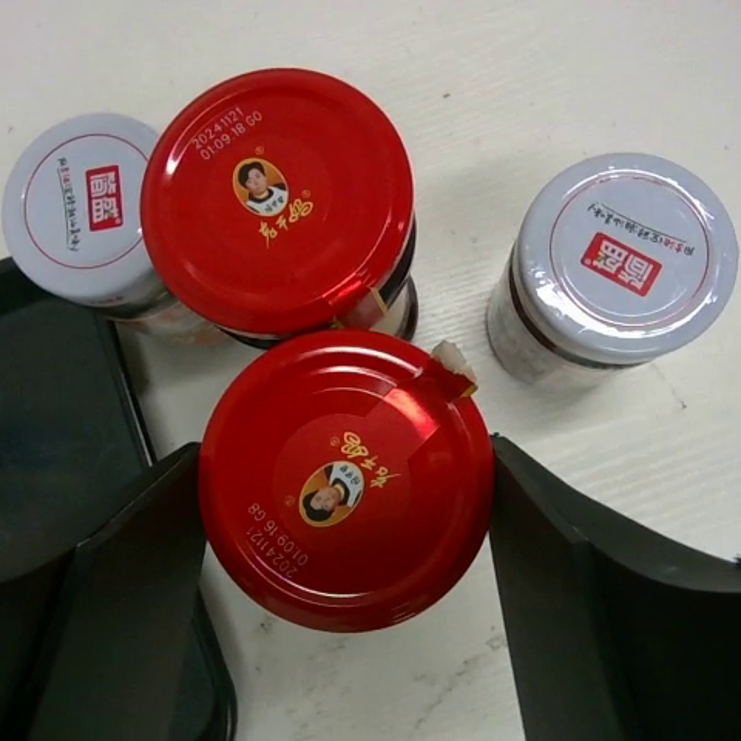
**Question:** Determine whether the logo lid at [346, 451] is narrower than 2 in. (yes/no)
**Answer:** No.

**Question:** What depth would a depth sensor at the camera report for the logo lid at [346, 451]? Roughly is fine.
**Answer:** ~5 in.

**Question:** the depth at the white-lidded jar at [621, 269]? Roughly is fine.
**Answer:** ~7 in.

